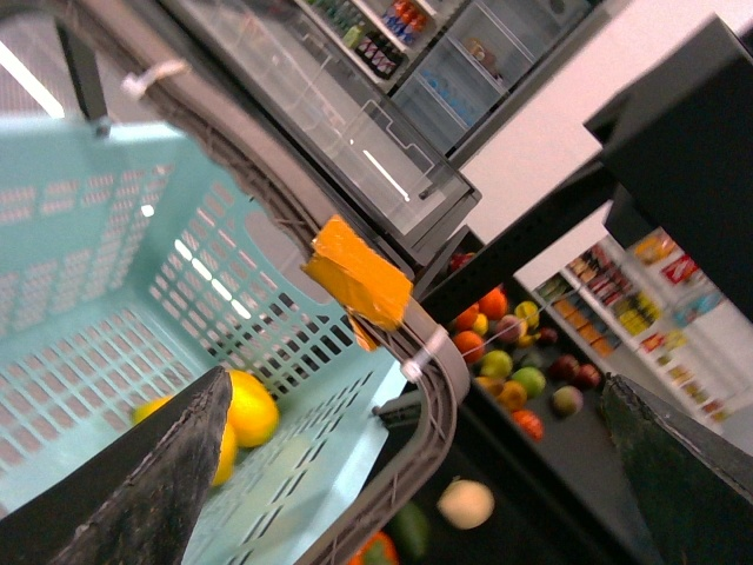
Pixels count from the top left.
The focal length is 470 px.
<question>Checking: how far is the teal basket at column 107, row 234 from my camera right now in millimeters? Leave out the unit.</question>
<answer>390</answer>
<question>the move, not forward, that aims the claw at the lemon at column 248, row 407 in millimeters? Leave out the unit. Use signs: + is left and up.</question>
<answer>[123, -238]</answer>
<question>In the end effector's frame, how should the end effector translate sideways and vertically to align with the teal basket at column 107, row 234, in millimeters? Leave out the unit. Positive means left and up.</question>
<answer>[233, -88]</answer>
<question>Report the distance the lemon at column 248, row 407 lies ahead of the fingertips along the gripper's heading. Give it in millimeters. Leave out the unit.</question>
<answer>236</answer>
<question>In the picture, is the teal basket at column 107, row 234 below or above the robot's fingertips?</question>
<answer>above</answer>
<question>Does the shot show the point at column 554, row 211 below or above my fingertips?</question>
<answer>above</answer>
